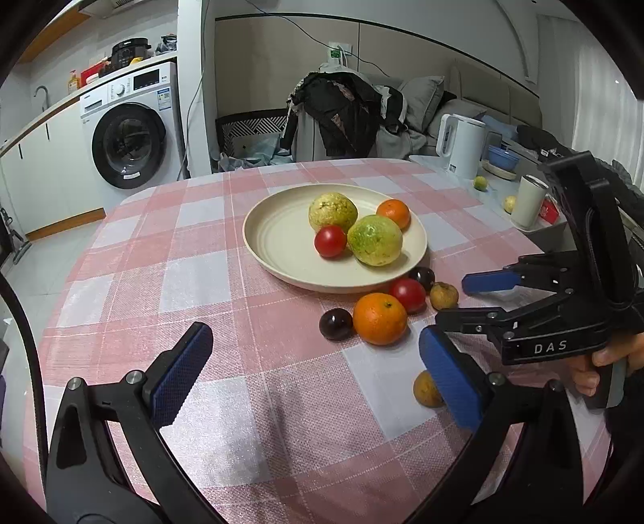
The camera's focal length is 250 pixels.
[request] what is distance of point (278, 307) to the camera
No need to be exact.
[reply] around 21 cm
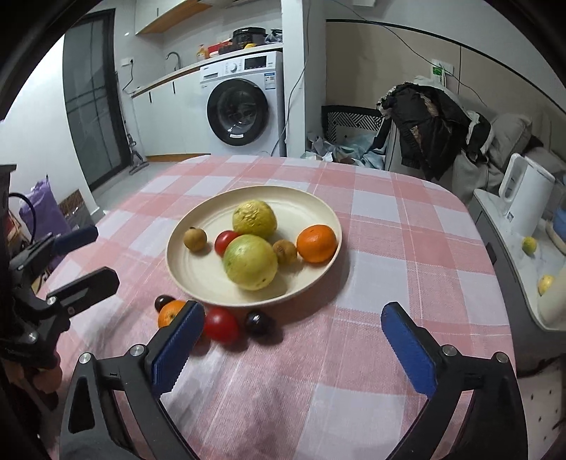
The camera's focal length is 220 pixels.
[request] what is distance of point (108, 215) to the camera
No need to be exact.
[reply] around 34 cm
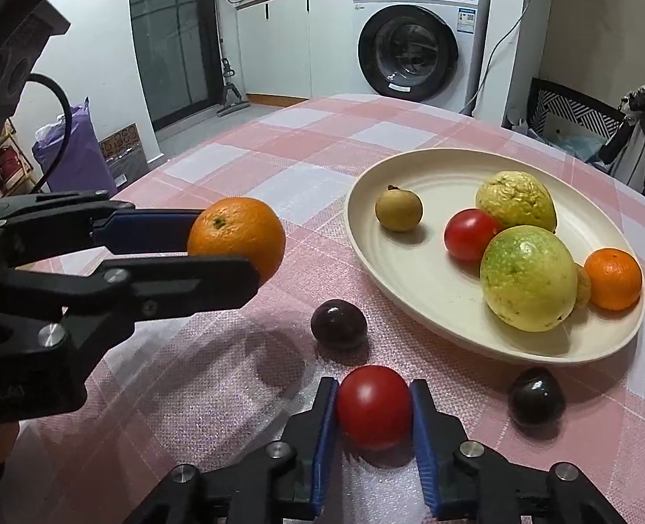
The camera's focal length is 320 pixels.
[request] what is distance of point (332, 110) to the camera
No need to be exact.
[reply] around 43 cm
